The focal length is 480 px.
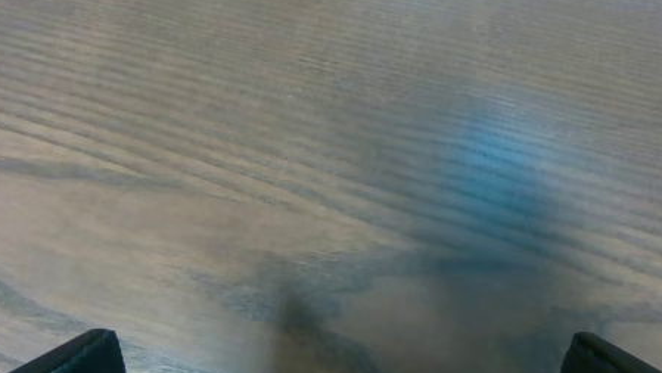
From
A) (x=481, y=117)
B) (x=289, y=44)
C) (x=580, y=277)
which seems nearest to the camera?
(x=580, y=277)

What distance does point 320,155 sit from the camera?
211 mm

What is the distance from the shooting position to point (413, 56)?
0.234m

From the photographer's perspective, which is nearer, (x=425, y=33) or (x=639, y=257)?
(x=639, y=257)

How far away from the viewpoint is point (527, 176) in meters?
0.205

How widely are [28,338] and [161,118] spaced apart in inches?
4.08

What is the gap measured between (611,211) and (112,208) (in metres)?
0.209

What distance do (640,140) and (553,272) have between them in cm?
7.9

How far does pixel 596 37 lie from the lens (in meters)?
0.238

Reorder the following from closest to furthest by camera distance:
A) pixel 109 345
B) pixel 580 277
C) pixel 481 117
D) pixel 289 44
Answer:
1. pixel 109 345
2. pixel 580 277
3. pixel 481 117
4. pixel 289 44

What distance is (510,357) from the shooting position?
6.84 inches

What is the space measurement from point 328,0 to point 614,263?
183mm

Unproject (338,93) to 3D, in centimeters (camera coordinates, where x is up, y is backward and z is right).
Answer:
(4.4, -22.5, 0.4)

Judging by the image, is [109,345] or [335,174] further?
[335,174]

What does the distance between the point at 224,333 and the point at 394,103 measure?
0.407 feet

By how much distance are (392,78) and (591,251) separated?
4.52 inches

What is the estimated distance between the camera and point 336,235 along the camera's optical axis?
19.5cm

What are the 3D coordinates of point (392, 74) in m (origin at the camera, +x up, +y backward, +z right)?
(0.054, -0.229, 0.030)

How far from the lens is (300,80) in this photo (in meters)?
0.229

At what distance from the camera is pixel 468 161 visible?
0.684 ft

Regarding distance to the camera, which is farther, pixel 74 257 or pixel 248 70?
pixel 248 70

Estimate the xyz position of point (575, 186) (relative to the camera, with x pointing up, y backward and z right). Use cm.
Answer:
(0.0, -20.3, 10.5)

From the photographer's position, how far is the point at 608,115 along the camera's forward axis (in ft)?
0.715
